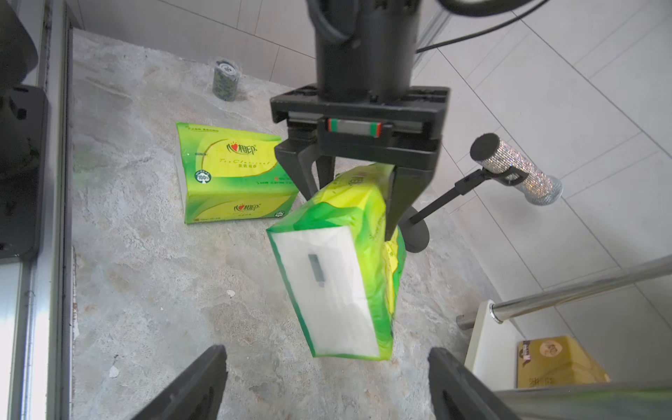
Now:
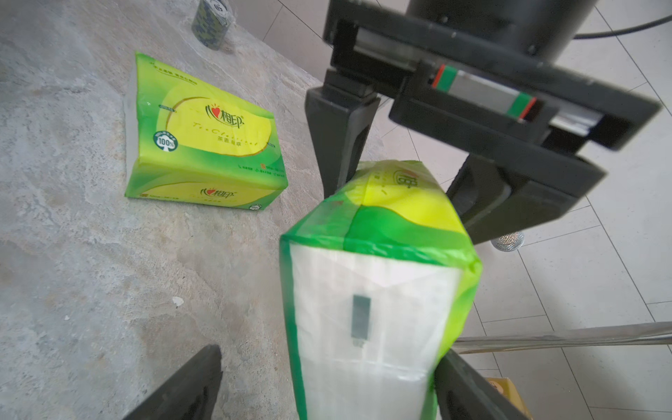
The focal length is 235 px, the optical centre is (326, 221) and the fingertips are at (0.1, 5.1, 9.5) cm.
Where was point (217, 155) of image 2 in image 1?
[240, 178]
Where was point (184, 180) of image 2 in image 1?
[220, 202]
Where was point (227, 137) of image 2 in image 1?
[245, 163]
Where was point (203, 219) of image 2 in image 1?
[240, 231]
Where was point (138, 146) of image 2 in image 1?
[186, 184]
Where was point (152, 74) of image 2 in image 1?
[188, 134]
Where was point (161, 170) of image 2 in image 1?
[203, 198]
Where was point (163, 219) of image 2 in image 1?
[212, 235]
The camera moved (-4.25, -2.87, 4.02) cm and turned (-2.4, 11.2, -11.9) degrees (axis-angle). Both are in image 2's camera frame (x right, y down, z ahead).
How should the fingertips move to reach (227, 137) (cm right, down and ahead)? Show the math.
Same point in image 1: (245, 163)
Lens distortion: small
Corrected for the turn = (245, 163) rotated by (2.4, -11.2, 11.9) degrees = (205, 125)
Disparity in x = 205 - 227 = -22 px
Pixels from centre = 205 - 326 = -121 px
Depth = (focal length * move right - pixels from centre * move ahead) / disparity = (235 * (-4.25) - (-121) * 4.02) / (-22) = (-998.75 - (-486.42)) / (-22) = -512.33 / (-22) = 23.3 cm
Right of the camera: about -9.8 cm
Down from the camera: about -7.8 cm
From the fingertips = (right, down, depth) - fingertips = (-9.8, -7.8, 23.3) - (0.1, 5.1, 9.5) = (-9.9, -12.9, 13.8) cm
Between the fingers? no
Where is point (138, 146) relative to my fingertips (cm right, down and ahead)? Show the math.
Same point in image 1: (186, 184)
Lens distortion: small
Corrected for the turn = (186, 184) rotated by (2.4, -11.2, 11.9) degrees = (127, 129)
Disparity in y = 129 - 146 = -17 px
Pixels from centre = 129 - 221 = -92 px
Depth = (focal length * move down - pixels from centre * move ahead) / disparity = (235 * (-2.87) - (-92) * 4.02) / (-17) = (-674.45 - (-369.84)) / (-17) = -304.61 / (-17) = 17.9 cm
Right of the camera: about -14.3 cm
Down from the camera: about -5.4 cm
From the fingertips = (right, down, depth) - fingertips = (-14.3, -5.4, 17.9) - (0.1, 5.1, 9.5) = (-14.4, -10.5, 8.4) cm
Between the fingers? no
